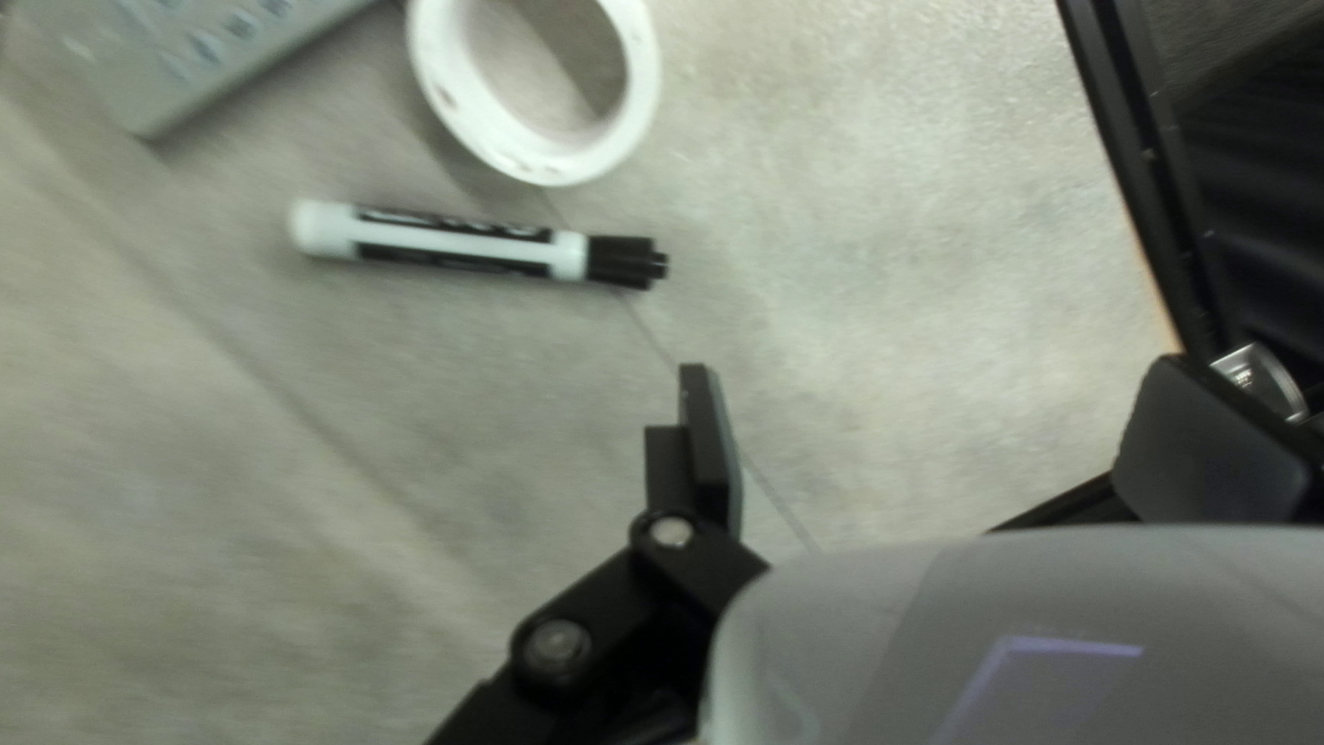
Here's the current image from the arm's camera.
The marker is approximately 0.015 metres in width.
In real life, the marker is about 0.112 metres long.
